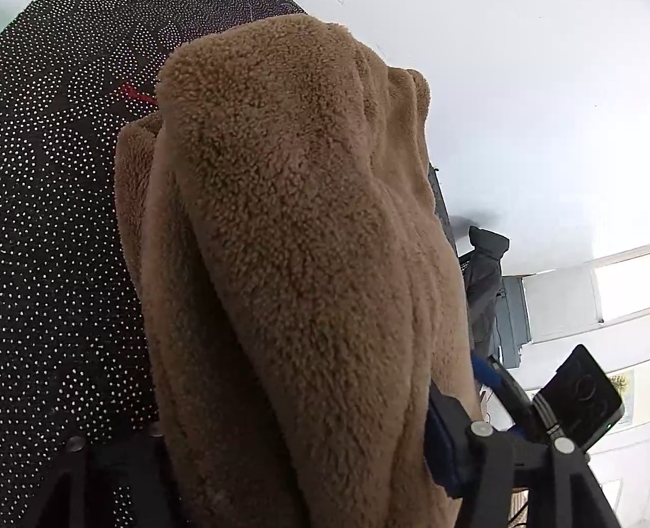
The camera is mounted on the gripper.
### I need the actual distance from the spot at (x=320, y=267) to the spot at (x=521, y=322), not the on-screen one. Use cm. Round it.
Estimated: 330 centimeters.

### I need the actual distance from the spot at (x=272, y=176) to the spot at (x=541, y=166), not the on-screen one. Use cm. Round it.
Estimated: 93 centimeters.

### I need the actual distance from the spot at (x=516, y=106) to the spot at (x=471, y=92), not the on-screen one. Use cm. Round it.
Estimated: 13 centimeters.

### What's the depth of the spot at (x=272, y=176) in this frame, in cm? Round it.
Roughly 7 centimeters.

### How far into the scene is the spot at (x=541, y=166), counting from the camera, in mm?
The depth is 691 millimeters.

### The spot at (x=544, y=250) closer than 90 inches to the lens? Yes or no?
yes

